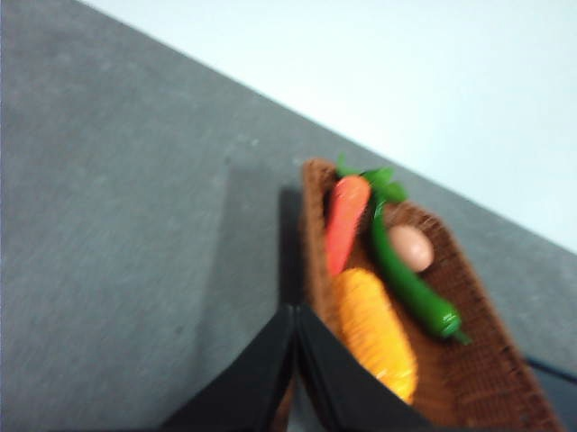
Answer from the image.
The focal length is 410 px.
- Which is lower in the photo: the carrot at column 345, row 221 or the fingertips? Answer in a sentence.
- In the photo, the fingertips appear lower than the carrot at column 345, row 221.
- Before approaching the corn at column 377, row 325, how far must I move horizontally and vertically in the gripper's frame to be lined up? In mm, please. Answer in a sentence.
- In gripper coordinates, pointing the fingers straight at the corn at column 377, row 325 calls for a shift of 52mm right and 87mm down.
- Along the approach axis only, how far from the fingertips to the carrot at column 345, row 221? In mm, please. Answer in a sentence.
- The along-axis distance from the fingertips to the carrot at column 345, row 221 works out to 255mm.
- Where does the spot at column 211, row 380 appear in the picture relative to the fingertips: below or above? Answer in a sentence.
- The spot at column 211, row 380 appears below the fingertips in the picture.
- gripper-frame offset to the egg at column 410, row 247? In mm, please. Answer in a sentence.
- Using the gripper's own axes, the move from the fingertips to the egg at column 410, row 247 is 123mm right, 114mm down and 295mm forward.
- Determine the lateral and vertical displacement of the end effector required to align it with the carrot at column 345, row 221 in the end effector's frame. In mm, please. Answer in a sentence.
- The alignment correction needed for the carrot at column 345, row 221 in the gripper's own frame is 47mm right and 69mm down.
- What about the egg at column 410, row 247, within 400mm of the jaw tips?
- yes
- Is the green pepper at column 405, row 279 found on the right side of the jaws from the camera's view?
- yes
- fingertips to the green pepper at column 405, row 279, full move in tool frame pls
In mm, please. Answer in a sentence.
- The fingertips will meet the green pepper at column 405, row 279 after a gripper-frame move of 107mm right, 128mm down and 251mm forward.
